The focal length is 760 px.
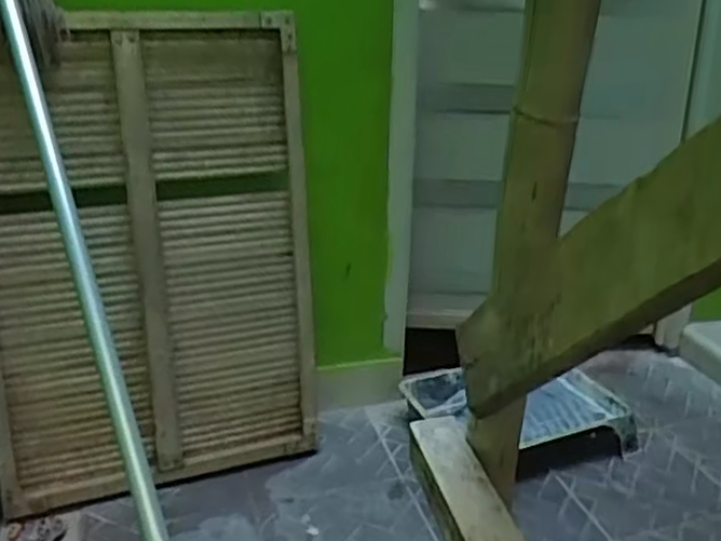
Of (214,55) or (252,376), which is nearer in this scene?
(214,55)

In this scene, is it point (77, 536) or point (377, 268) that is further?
point (377, 268)

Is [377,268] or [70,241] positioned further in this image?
[377,268]

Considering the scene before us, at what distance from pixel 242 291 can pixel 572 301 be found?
29.50 inches

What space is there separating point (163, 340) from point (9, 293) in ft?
0.748

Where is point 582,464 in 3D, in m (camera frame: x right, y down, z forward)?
(0.369, 0.323, 1.252)

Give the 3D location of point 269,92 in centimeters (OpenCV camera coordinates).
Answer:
(-13.6, -26.8, 115.6)

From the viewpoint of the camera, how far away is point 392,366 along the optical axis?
1.442m

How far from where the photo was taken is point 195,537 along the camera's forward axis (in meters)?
1.120

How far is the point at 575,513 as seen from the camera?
115.9 cm

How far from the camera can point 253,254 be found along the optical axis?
1219 millimetres

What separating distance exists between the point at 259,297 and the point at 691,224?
896mm

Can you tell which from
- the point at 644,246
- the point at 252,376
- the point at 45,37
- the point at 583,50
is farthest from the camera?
the point at 252,376

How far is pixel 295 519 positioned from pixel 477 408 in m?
0.510

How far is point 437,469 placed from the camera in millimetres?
820

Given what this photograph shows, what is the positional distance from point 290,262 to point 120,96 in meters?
0.358

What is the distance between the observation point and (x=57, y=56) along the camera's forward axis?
105.5 centimetres

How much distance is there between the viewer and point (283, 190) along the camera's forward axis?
121.6 cm

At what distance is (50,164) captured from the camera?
86.0 cm

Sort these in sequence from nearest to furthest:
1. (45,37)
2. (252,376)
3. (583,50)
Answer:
(583,50) < (45,37) < (252,376)

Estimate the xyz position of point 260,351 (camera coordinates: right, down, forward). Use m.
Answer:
(-0.162, 0.132, 1.262)

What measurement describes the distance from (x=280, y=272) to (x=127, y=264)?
0.759ft

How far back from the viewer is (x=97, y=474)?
121.2 centimetres
